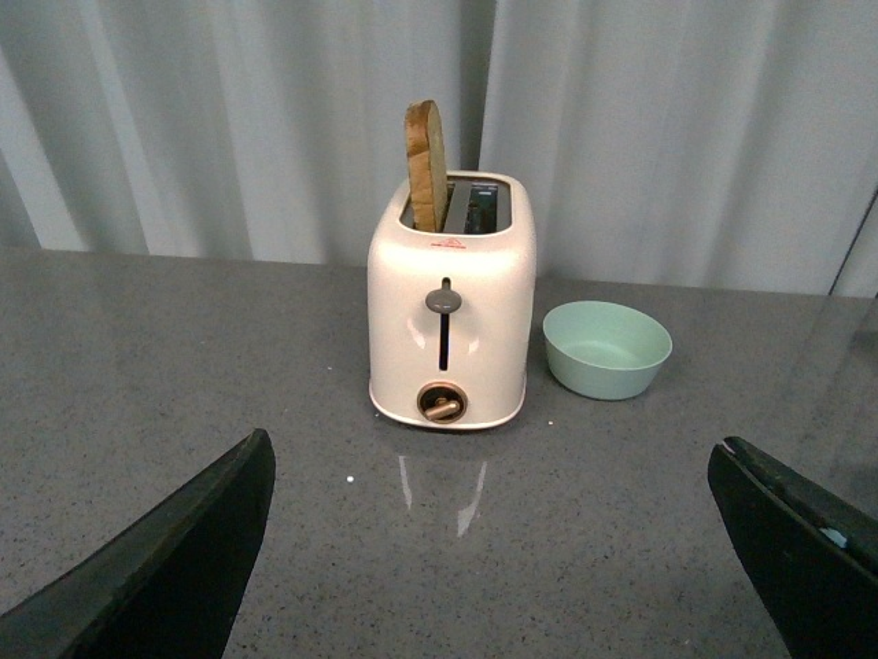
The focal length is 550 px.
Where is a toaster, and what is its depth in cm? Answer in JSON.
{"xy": [453, 316], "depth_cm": 38.1}
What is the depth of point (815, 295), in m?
0.70
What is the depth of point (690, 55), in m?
0.57
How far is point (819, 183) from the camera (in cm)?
62.7
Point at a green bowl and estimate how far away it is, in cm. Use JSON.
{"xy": [607, 350], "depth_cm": 56.3}
